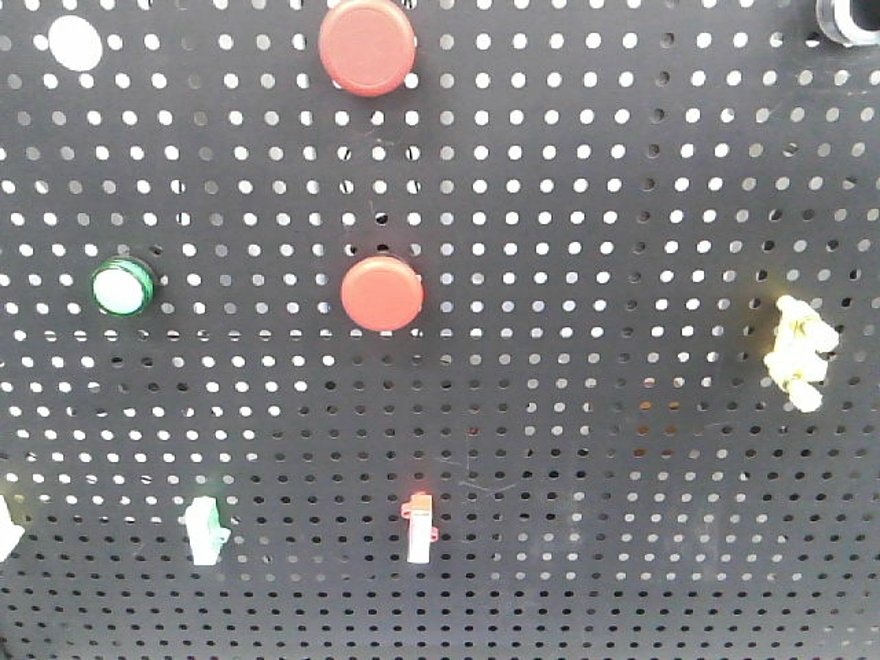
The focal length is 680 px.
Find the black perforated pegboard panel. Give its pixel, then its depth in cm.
(330, 329), 35.3 cm
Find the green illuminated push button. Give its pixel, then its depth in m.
(120, 288), 0.329 m
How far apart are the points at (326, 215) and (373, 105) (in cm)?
5.6
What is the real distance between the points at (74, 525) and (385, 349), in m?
0.230
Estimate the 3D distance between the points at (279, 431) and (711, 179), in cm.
26.0
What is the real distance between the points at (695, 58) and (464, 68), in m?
0.102
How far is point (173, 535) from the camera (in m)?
0.417
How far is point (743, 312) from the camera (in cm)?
35.4
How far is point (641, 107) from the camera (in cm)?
30.6
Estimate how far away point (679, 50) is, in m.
0.296
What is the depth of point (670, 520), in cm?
41.2
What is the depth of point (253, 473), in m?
0.393
